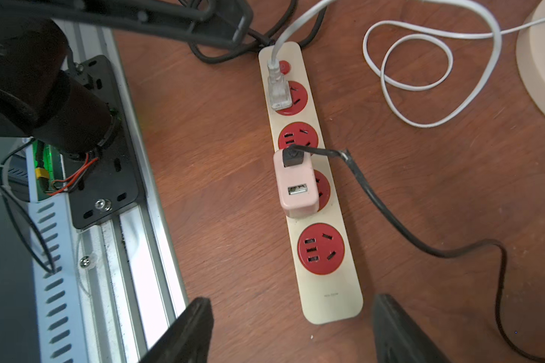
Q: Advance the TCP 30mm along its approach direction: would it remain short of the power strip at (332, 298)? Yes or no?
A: yes
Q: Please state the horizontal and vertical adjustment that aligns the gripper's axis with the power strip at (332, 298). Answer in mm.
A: It's 27mm right and 76mm down in the gripper's frame.
